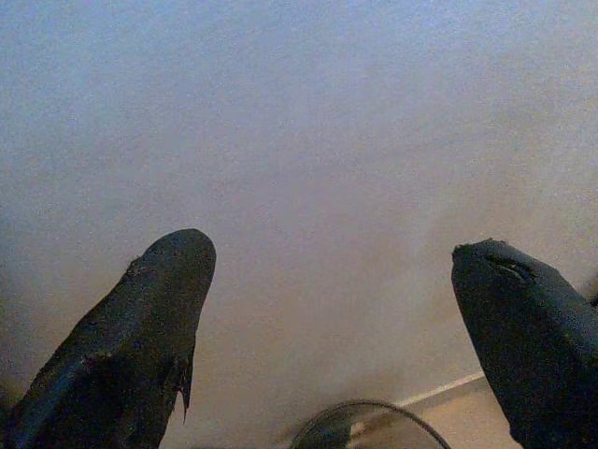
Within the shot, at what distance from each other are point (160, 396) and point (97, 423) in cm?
1.3

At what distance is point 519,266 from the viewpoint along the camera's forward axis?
0.264ft

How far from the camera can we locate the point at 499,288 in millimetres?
79

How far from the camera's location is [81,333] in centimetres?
6.2

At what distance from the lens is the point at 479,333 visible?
3.36 inches

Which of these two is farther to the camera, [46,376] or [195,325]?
[195,325]

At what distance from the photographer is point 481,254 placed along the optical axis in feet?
0.293

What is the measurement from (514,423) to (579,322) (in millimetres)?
25

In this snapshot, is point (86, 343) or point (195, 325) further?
point (195, 325)

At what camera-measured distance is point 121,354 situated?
0.059 meters

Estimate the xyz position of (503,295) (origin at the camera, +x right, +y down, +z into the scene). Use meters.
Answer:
(0.041, 0.015, 0.078)

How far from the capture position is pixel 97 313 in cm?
6.5

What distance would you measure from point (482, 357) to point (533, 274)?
22 millimetres

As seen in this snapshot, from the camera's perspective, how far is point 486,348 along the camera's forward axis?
83mm

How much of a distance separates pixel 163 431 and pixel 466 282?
0.074 meters

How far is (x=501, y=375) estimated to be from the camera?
7.7 centimetres

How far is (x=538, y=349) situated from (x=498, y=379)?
15 millimetres

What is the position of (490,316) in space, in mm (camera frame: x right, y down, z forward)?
(40, 20, 81)

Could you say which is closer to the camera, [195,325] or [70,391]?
[70,391]

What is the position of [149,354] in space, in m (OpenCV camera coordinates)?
(-0.027, 0.023, 0.066)
